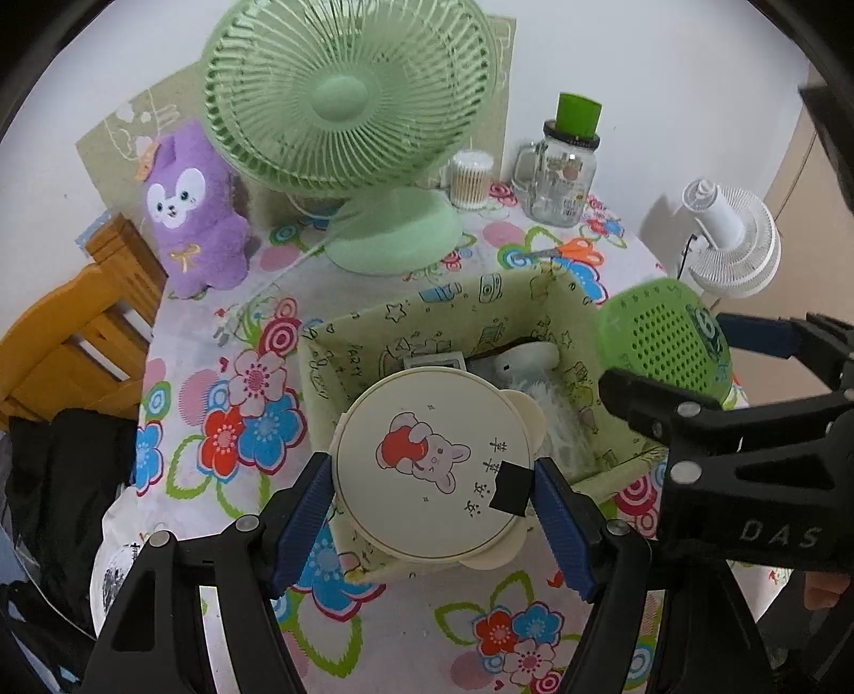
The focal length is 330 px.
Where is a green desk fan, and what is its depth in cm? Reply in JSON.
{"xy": [342, 128], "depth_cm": 16.8}
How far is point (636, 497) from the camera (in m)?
0.230
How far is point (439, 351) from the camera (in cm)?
25.0
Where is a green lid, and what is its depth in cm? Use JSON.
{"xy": [579, 111], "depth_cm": 25.3}
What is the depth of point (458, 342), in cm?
25.0
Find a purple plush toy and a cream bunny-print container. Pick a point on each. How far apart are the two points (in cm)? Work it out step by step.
Purple plush toy: at (200, 232), depth: about 28.2 cm
Cream bunny-print container: at (419, 449), depth: about 11.5 cm
Difference in the image plane: about 32.0 cm
Depth difference = 28.2 - 11.5 = 16.7 cm
Total distance = sqrt(difference in the image plane^2 + depth difference^2) = sqrt(32.0^2 + 16.7^2) = 36.1 cm
